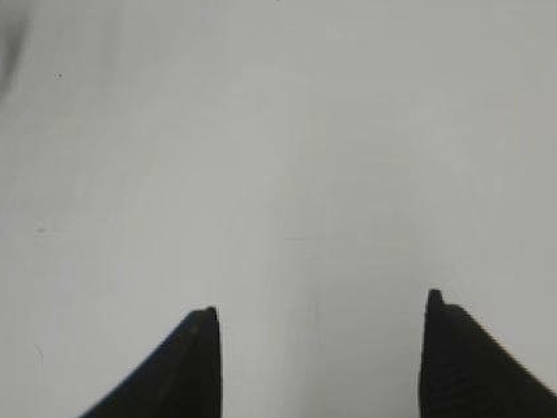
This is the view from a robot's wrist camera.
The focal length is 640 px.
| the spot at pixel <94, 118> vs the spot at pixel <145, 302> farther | The spot at pixel <94, 118>. |
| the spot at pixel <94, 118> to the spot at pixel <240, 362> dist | 21.2 cm. |
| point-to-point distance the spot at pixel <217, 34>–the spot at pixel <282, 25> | 5.1 cm. |
